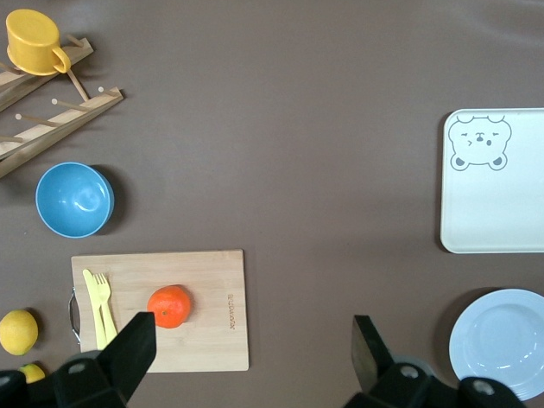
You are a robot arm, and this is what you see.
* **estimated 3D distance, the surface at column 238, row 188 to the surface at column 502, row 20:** 56.2 centimetres
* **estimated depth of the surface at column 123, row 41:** 61.4 centimetres
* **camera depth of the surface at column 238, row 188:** 63.1 centimetres
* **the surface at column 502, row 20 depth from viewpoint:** 59.2 centimetres
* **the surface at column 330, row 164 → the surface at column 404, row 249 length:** 21.5 centimetres
